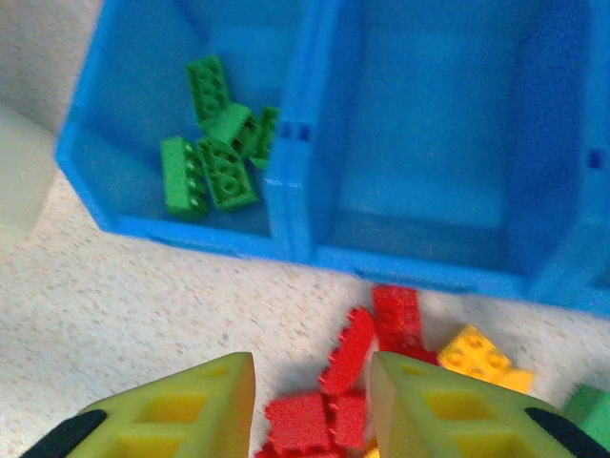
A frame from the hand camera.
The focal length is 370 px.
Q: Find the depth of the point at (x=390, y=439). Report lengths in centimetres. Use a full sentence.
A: From where the picture was taken, the point at (x=390, y=439) is about 7.5 centimetres away.
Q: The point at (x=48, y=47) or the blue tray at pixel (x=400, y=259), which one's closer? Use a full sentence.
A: Of the two, the blue tray at pixel (x=400, y=259) and the point at (x=48, y=47), the one nearest the camera is the blue tray at pixel (x=400, y=259).
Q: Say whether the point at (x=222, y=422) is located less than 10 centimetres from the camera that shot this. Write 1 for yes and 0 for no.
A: 1
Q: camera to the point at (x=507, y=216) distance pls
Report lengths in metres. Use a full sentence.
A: In camera coordinates, the point at (x=507, y=216) has a depth of 0.268 metres.
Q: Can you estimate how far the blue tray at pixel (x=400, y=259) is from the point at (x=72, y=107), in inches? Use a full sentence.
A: The real-world distance between the point at (x=72, y=107) and the blue tray at pixel (x=400, y=259) is approximately 9.1 inches.
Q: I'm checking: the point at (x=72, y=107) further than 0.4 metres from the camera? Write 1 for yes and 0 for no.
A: 0
